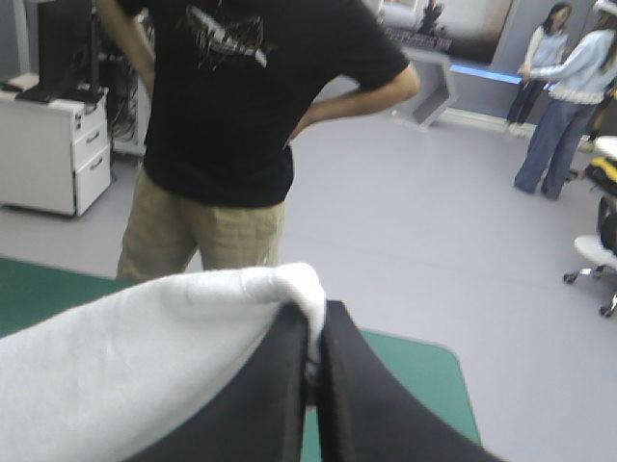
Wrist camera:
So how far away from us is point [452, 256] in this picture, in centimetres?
In camera coordinates, point [452, 256] has a depth of 270.2 cm.
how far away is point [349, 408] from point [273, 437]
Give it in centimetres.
The Euclidean distance from point [273, 437] to point [349, 408] measures 1.4 cm.
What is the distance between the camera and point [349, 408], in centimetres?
Point [349, 408] sits 7.3 cm from the camera.
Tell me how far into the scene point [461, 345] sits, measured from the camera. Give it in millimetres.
Point [461, 345] sits 2025 mm from the camera.
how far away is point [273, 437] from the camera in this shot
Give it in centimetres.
In camera coordinates, point [273, 437] has a depth of 6.4 cm.
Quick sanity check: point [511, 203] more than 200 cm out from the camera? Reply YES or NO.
YES
